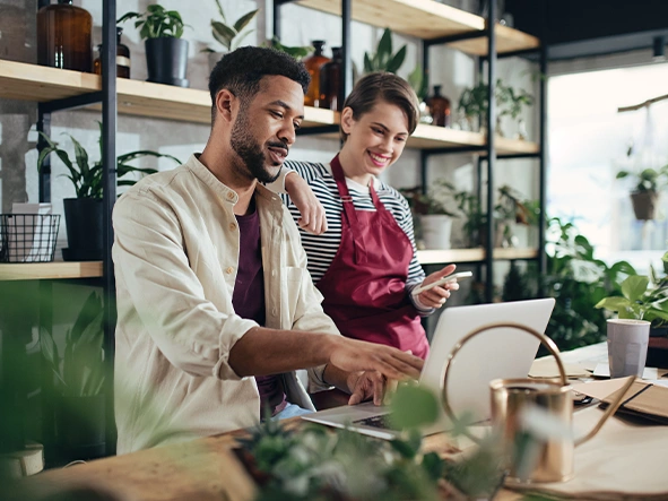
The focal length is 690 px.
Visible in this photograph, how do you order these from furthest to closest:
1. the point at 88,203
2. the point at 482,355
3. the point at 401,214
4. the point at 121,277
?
the point at 401,214
the point at 88,203
the point at 121,277
the point at 482,355

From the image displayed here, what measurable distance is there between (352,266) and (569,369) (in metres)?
0.78

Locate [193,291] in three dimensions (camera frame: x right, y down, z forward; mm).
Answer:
(-265, 77, 1308)

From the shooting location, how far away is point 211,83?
1829 mm

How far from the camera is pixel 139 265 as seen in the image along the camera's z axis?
4.34ft

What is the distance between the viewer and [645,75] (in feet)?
13.5

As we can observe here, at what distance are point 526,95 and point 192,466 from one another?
3.80 m

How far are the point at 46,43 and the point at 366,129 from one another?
3.32 feet

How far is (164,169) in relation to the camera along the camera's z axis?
2.68m

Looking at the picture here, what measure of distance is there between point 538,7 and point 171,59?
8.92ft

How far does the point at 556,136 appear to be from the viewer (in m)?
4.42

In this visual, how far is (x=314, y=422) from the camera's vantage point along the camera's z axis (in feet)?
3.64

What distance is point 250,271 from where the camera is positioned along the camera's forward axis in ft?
5.45

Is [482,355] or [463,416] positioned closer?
[463,416]

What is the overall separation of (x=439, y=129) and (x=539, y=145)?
112cm

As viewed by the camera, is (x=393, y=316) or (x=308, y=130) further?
(x=308, y=130)

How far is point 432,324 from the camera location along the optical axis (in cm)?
385

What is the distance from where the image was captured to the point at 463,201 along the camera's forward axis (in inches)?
147

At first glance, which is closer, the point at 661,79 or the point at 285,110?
the point at 285,110

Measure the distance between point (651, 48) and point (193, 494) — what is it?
4.12 m

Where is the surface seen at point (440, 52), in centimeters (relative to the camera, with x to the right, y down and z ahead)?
(60, -111, 389)

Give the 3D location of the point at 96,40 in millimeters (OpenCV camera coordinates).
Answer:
(-822, -728, 2399)

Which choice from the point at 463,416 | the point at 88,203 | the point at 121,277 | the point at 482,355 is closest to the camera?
the point at 463,416
